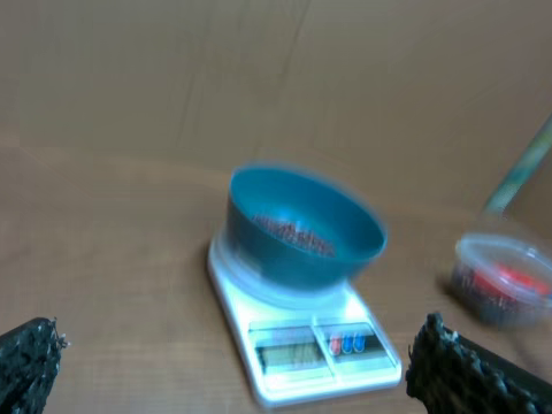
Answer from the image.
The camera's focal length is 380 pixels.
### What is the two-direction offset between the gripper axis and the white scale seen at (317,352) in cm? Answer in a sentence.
In its own frame, the gripper should go toward the white scale by 6.8cm to the right and 18.8cm down.

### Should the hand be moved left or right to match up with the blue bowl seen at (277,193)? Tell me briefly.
Measured against the claw, the blue bowl lies right.

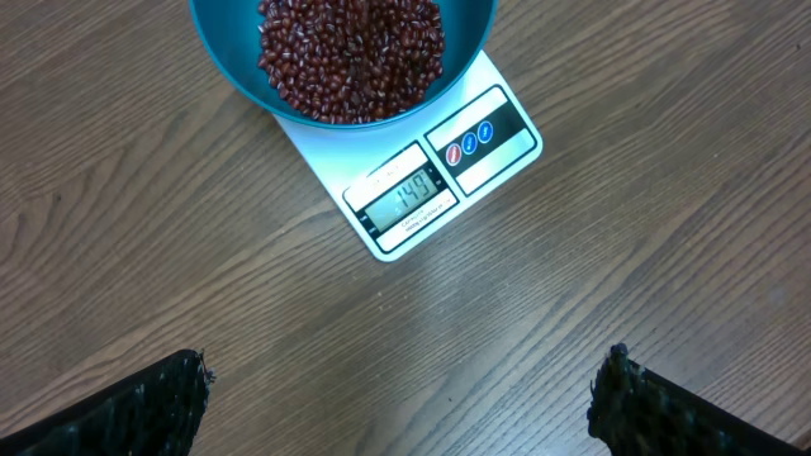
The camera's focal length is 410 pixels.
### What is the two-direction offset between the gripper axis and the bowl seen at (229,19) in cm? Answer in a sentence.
In its own frame, the gripper should go toward the bowl by 10.9cm to the left and 7.8cm up.

